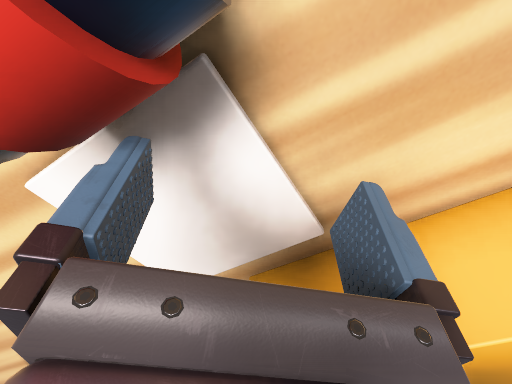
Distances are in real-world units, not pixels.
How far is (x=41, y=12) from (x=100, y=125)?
4.3 centimetres

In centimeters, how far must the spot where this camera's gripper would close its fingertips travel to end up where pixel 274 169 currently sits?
4.1

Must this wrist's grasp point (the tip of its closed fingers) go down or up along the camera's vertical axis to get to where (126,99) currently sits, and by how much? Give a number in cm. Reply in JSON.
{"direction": "up", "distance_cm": 2.7}

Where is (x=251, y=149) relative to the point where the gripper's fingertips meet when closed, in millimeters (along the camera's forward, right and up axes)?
(27, -1, 25)

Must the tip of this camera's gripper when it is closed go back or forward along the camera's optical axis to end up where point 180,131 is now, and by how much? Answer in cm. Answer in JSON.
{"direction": "forward", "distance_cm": 1.9}

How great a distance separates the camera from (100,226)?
7.8cm

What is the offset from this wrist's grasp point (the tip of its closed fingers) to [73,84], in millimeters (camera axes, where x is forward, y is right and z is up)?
(-68, -42, 25)

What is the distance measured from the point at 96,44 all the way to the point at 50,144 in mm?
41

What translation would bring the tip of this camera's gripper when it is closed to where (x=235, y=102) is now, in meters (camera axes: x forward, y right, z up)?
(0.010, -0.009, 0.046)

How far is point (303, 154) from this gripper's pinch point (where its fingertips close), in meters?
0.055

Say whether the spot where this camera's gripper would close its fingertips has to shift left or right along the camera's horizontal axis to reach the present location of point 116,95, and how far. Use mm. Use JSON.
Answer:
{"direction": "left", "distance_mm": 37}

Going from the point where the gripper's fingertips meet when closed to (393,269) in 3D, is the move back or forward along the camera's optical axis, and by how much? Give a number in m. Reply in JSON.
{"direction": "back", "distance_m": 0.038}

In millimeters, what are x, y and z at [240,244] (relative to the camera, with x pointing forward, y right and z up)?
(215, -12, -42)

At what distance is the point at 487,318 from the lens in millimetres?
148

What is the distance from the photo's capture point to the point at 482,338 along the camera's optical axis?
144 mm

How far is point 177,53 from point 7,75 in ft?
0.194

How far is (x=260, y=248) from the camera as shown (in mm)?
219

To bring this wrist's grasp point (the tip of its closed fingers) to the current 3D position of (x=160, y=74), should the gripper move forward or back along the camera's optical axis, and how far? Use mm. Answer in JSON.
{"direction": "back", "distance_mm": 47}

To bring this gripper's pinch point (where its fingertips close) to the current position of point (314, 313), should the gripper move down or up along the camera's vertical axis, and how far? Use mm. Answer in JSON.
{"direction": "down", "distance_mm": 30}

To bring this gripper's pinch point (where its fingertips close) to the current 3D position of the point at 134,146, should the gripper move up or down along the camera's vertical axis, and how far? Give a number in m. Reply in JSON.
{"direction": "up", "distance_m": 0.017}
